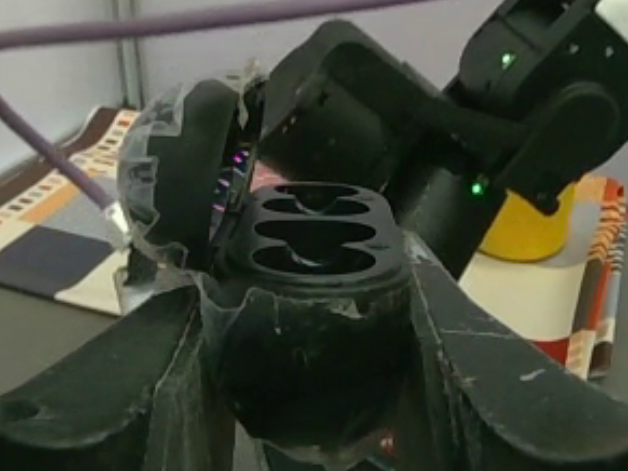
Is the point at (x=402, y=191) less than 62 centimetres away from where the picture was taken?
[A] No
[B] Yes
[B]
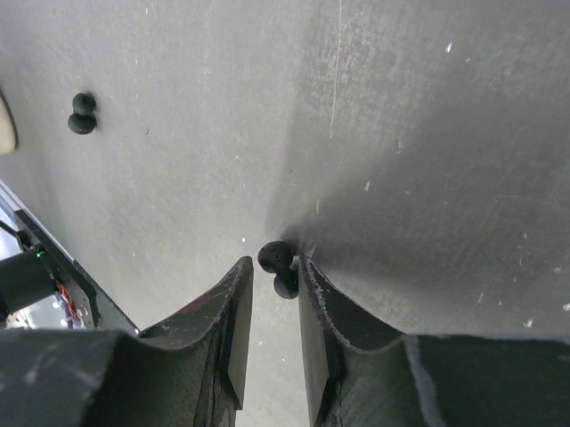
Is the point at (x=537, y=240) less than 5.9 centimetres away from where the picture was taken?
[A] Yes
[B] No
[B]
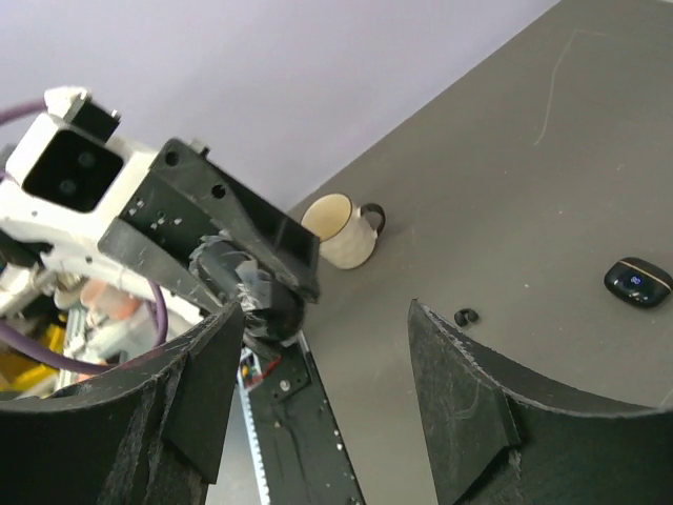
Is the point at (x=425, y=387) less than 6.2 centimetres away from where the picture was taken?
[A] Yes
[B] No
[B]
